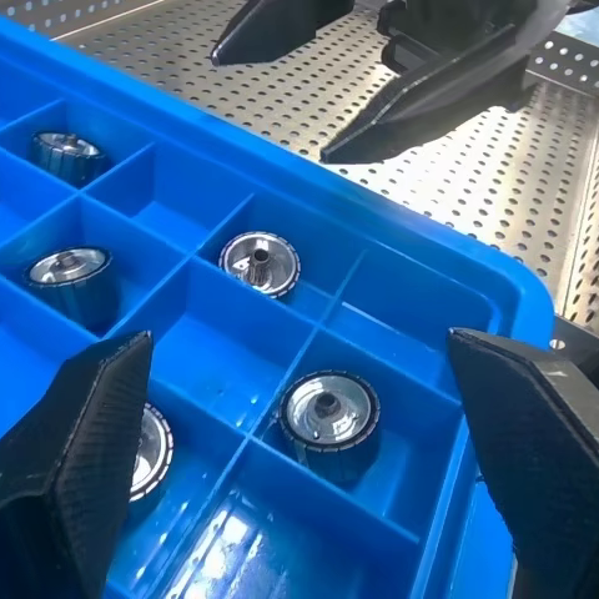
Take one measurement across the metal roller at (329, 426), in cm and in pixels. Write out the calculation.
Actual span ~ 3.2 cm
Edge pixels: (281, 425), (378, 428)
Span in the image = sqrt((378 - 281)**2 + (428 - 425)**2) = 97 px
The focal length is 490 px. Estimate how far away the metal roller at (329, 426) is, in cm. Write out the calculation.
Depth = focal length * actual span / span in the image = 490 * 3.2 / 97 = 16.2 cm
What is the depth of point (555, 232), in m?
0.341
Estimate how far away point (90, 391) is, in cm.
7.3
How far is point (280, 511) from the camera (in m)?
0.164
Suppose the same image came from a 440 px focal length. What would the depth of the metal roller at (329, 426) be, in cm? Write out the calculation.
Depth = focal length * actual span / span in the image = 440 * 3.2 / 97 = 14.5 cm
